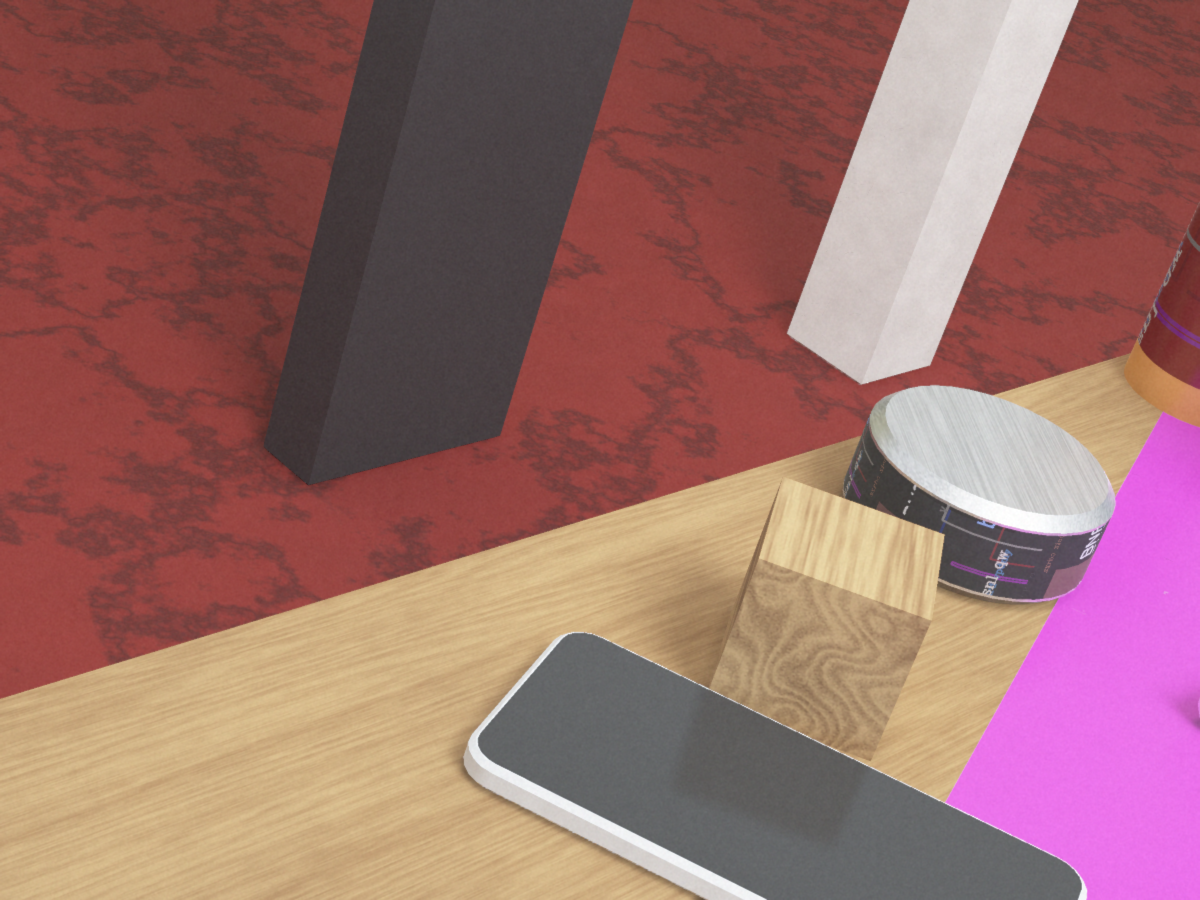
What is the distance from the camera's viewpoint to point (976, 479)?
2.384 feet

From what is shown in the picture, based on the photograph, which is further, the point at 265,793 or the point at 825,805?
the point at 825,805

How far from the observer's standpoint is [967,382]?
2.573 m

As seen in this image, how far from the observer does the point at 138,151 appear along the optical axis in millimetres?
2475

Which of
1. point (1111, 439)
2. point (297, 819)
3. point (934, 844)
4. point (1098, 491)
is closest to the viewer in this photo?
point (297, 819)

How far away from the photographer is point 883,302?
2.442 m

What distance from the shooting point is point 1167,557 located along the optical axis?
0.796 meters

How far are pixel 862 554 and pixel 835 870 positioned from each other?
9.7 cm

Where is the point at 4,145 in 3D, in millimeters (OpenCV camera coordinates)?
(-623, -318, 2397)

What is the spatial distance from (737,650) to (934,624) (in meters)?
0.104

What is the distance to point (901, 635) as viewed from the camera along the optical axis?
620 mm

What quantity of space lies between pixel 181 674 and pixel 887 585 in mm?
191

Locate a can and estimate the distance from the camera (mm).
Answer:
(985, 490), 722 mm

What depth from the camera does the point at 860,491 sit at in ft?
2.443

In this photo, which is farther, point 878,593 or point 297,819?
point 878,593

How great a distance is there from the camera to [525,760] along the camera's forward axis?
0.582m

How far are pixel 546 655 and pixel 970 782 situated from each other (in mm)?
126

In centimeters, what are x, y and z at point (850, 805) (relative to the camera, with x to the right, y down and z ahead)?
(6.6, 9.4, 60.5)
